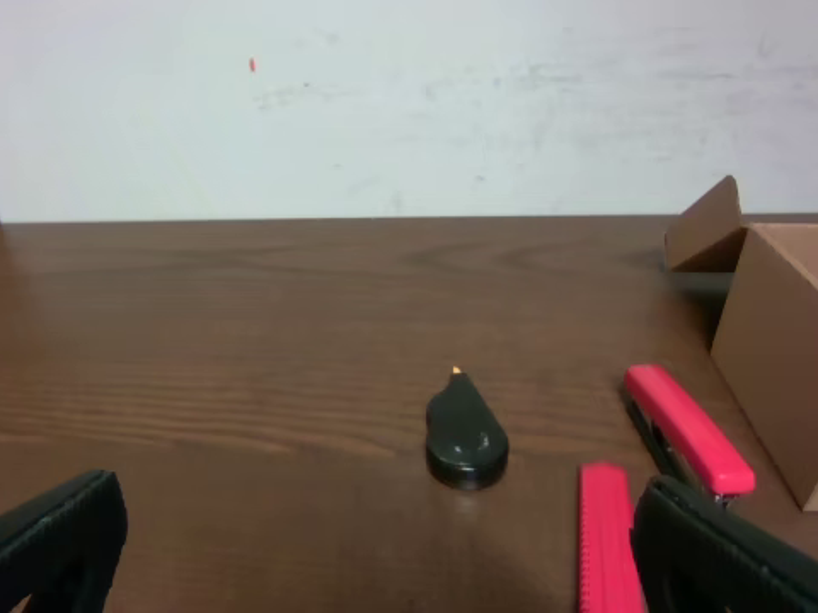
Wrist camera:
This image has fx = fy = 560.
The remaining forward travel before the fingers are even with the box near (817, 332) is 169 mm.
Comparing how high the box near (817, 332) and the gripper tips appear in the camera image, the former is higher.
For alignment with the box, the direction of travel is right.
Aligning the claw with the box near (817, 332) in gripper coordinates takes 220 mm to the right and 59 mm down.
